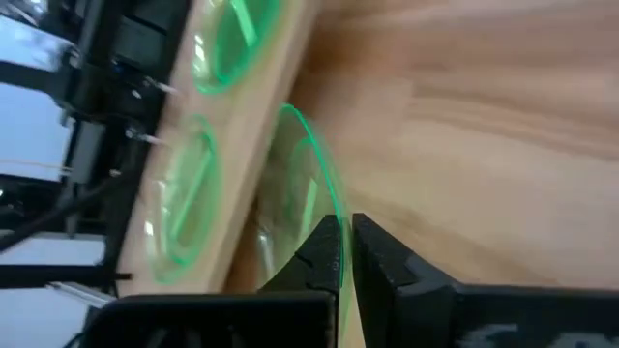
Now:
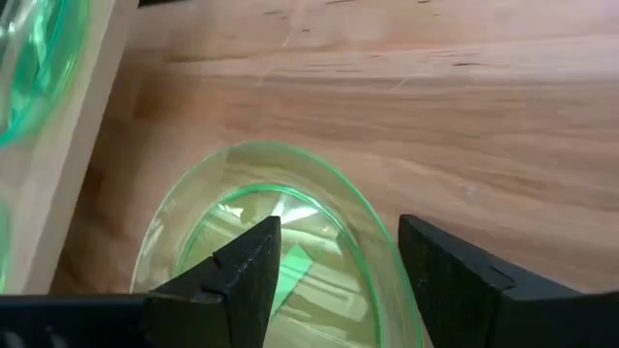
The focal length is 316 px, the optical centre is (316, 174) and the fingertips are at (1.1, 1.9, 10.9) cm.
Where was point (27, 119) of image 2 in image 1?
[235, 71]
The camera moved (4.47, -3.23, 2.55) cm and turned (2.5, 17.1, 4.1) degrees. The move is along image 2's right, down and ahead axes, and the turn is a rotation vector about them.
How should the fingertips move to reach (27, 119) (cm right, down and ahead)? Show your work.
Same point in image 1: (235, 71)
Lens distortion: small
Without the rotation = (235, 71) rotated by (-2.5, -17.1, -4.1) degrees = (117, 83)
Parallax in x = 117 - 27 = 90 px
Pixels from centre = 117 - 316 = -199 px
Depth = (focal length * move right - pixels from centre * move ahead) / parallax = (316 * 4.47 - (-199) * 2.55) / 90 = (1412.52 - (-507.45)) / 90 = 1919.97 / 90 = 21.3 cm
Right of the camera ≈ -19.8 cm
Down from the camera ≈ -3.8 cm
From the fingertips = (right, down, depth) - fingertips = (-19.8, -3.8, 21.3) - (1.1, 1.9, 10.9) = (-20.9, -5.7, 10.4) cm
Is that point where the fingertips would close? no
